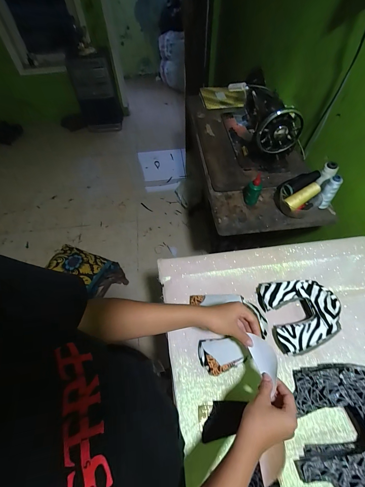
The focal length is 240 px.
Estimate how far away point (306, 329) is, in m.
0.523
